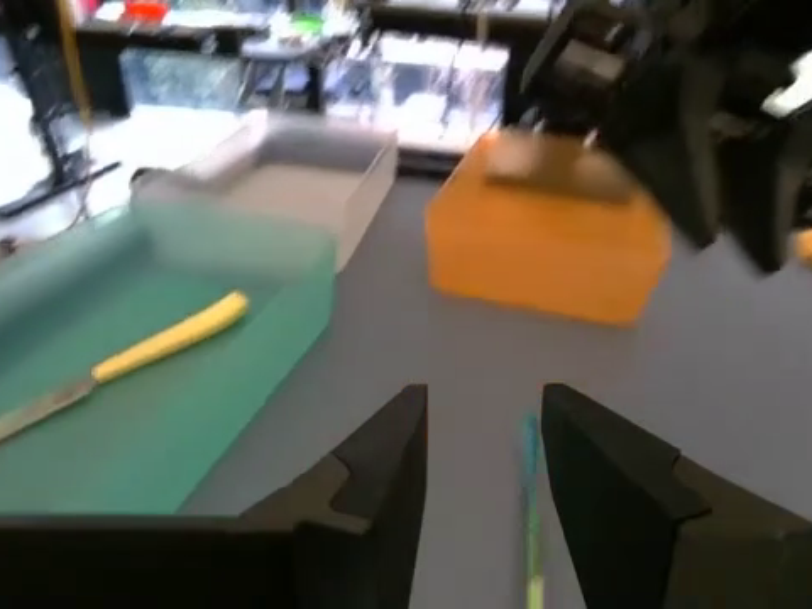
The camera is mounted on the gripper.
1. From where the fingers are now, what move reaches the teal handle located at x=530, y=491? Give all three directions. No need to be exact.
right 0.04 metres, down 0.14 metres, forward 0.15 metres
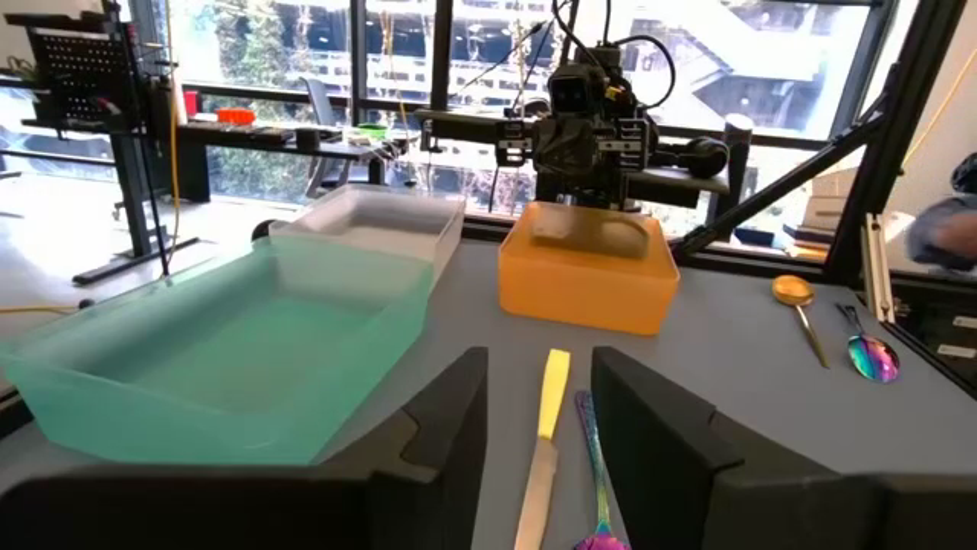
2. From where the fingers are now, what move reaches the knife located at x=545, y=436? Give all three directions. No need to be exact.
right 0.03 metres, down 0.17 metres, forward 0.20 metres
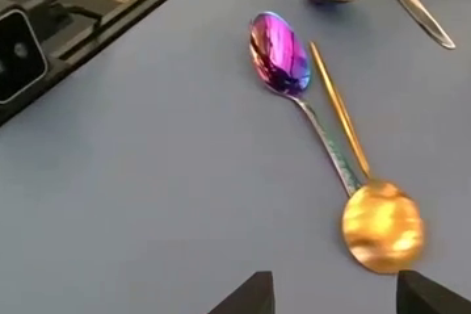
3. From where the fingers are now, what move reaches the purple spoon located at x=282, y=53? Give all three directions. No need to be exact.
left 0.02 metres, up 0.06 metres, forward 0.23 metres
